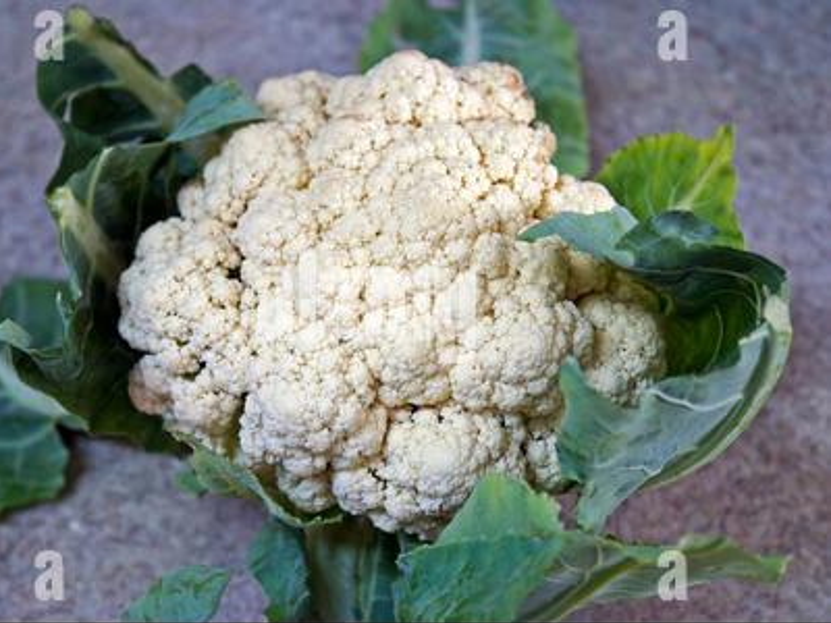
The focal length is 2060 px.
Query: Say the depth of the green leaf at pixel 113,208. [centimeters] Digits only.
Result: 70.5
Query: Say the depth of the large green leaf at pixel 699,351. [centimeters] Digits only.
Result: 67.9
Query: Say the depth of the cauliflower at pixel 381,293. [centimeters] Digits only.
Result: 65.7
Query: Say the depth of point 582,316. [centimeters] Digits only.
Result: 66.9
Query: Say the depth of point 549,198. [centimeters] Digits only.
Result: 68.3
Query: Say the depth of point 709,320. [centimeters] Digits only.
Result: 67.2
